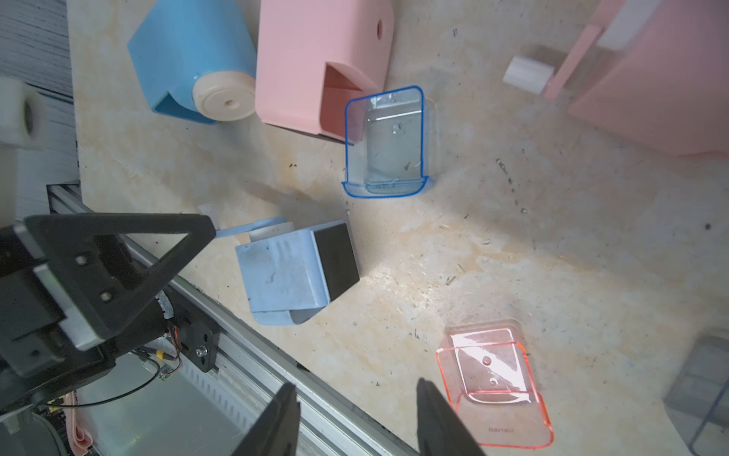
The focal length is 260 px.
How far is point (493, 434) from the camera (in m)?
0.189
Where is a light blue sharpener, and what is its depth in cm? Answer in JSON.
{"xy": [297, 265], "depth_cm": 16.9}
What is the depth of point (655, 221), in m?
0.129
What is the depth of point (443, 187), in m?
0.170
